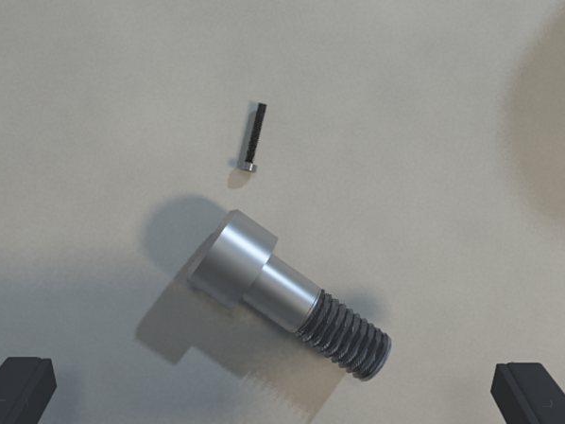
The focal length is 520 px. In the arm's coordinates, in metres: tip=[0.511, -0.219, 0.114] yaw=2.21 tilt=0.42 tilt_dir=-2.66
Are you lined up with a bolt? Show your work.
Bolt: at (284, 295)
Spot straight below the gripper: (265, 338)
Error right in the image: about 0.004 m
Error up in the image: about 0.017 m
Image right, in the arm's axes = (cos(yaw), sin(yaw)) = (cos(2.21), sin(2.21)) = (-0.597, 0.803)
Image up, in the arm's axes = (-sin(yaw), cos(yaw)) = (-0.803, -0.597)
Move = error right * image right + error up * image up = 0.004 * (-0.597, 0.803) + 0.017 * (-0.803, -0.597) = (-0.016, -0.007) m
Target = tip + move = (0.511, -0.219) + (-0.016, -0.007) = (0.495, -0.226) m
Distance to move = sqrt((-0.016)^2 + (-0.007)^2) = 0.017 m
Lined up (within 0.02 m)? 0.017 < 0.02, so yes
